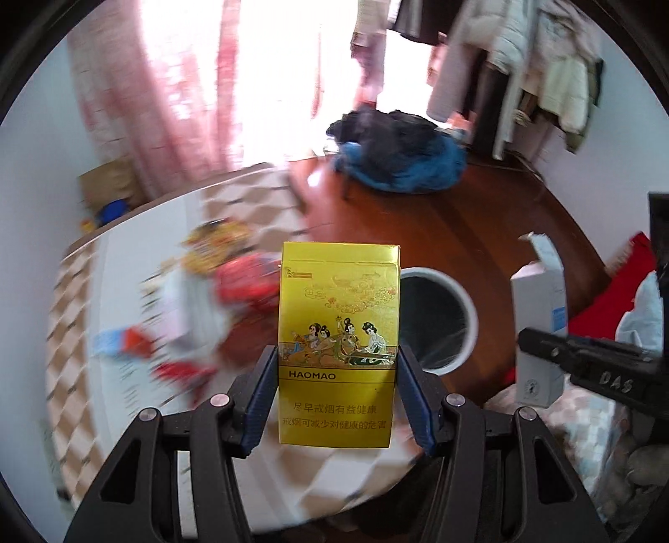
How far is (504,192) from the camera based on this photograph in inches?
48.20

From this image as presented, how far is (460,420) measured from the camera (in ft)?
0.21

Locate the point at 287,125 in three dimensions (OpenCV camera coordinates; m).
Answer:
(-0.196, -0.651, 0.910)

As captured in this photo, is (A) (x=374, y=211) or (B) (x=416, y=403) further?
(A) (x=374, y=211)

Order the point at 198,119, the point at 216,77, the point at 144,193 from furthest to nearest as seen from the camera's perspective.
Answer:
the point at 144,193
the point at 198,119
the point at 216,77

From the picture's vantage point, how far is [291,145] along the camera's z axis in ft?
3.37

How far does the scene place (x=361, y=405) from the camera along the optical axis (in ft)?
0.34

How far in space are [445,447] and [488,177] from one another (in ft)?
5.52

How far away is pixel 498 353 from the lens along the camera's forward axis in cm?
73.3

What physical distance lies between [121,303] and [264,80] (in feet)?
2.82

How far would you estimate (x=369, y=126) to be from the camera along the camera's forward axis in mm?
886

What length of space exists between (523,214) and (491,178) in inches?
12.30

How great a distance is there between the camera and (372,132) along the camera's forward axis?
2.895 feet

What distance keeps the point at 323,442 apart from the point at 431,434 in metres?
0.06

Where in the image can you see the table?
(125, 417)

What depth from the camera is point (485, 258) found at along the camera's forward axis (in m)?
0.94

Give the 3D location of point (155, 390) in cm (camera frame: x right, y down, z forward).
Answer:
(-21.8, 13.2, 23.5)

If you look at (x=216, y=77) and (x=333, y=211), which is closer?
(x=216, y=77)

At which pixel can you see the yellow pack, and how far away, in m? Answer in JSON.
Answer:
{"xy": [338, 334], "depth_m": 0.109}
